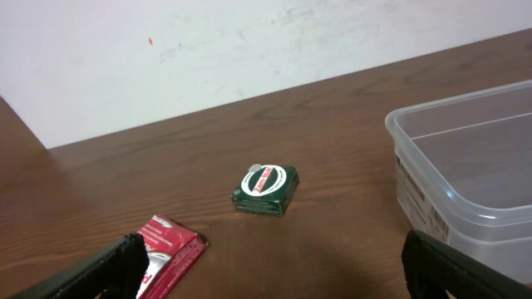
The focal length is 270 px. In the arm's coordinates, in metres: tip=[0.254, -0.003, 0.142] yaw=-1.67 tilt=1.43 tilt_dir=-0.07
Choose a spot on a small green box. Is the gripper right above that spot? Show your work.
Small green box: pixel (263, 193)
Where the gripper would land: below the image
Gap right in the image: about -0.034 m
Gap up in the image: about 0.169 m
Image right, in the arm's axes = (cos(yaw), sin(yaw)) = (cos(-1.67), sin(-1.67)) = (-0.099, -0.995)
Image up, in the arm's axes = (-sin(yaw), cos(yaw)) = (0.995, -0.099)
Move = gap right * image right + gap up * image up = -0.034 * (-0.099, -0.995) + 0.169 * (0.995, -0.099) = (0.172, 0.017) m
New position = tip + move = (0.254, -0.003) + (0.172, 0.017) = (0.426, 0.014) m
Distance to move = sqrt(0.172^2 + 0.017^2) = 0.173 m
Lined up (within 0.02 m)? 0.173 >= 0.02, so no
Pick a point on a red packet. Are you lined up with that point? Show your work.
Red packet: pixel (176, 246)
Where the gripper would land: below the image
Gap right in the image: about -0.120 m
Gap up in the image: about 0.108 m
Image right, in the arm's axes = (cos(yaw), sin(yaw)) = (cos(-1.67), sin(-1.67)) = (-0.099, -0.995)
Image up, in the arm's axes = (-sin(yaw), cos(yaw)) = (0.995, -0.099)
Move = gap right * image right + gap up * image up = -0.120 * (-0.099, -0.995) + 0.108 * (0.995, -0.099) = (0.119, 0.109) m
New position = tip + move = (0.254, -0.003) + (0.119, 0.109) = (0.373, 0.106) m
Distance to move = sqrt(0.119^2 + 0.109^2) = 0.161 m
Lined up (within 0.02 m)? 0.161 >= 0.02, so no
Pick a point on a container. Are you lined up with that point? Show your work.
Container: pixel (462, 134)
Where the gripper would land: below the image
Gap right in the image: about 0.186 m
Gap up in the image: about 0.181 m
Image right, in the arm's axes = (cos(yaw), sin(yaw)) = (cos(-1.67), sin(-1.67)) = (-0.099, -0.995)
Image up, in the arm's axes = (-sin(yaw), cos(yaw)) = (0.995, -0.099)
Move = gap right * image right + gap up * image up = 0.186 * (-0.099, -0.995) + 0.181 * (0.995, -0.099) = (0.162, -0.203) m
New position = tip + move = (0.254, -0.003) + (0.162, -0.203) = (0.416, -0.206) m
Distance to move = sqrt(0.162^2 + (-0.203)^2) = 0.260 m
Lined up (within 0.02 m)? 0.260 >= 0.02, so no
